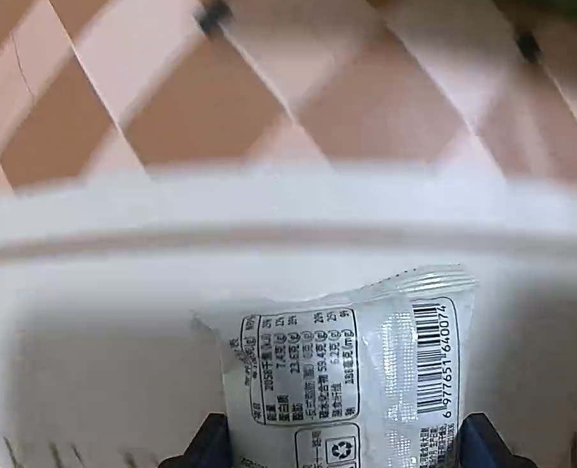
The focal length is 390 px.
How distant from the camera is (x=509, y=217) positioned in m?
0.097

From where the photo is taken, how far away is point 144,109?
102 mm

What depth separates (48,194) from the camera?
0.102 metres

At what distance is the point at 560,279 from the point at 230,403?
101mm

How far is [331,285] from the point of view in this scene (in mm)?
98

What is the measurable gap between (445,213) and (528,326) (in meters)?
0.041

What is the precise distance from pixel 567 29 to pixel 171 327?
164 mm

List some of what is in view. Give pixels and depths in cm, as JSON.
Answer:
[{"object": "white box", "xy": [279, 251], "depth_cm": 9.8}, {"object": "silver snack packet", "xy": [343, 410], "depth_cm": 9.0}]

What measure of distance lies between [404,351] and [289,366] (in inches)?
1.15

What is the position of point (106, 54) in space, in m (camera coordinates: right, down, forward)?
(-0.058, -0.059, 0.106)

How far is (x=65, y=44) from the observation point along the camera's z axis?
0.351 ft

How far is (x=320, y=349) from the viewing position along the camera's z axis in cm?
9.3

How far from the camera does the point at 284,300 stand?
98mm

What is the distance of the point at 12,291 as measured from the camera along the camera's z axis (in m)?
0.101

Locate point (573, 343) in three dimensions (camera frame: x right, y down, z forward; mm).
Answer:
(86, 30, 93)
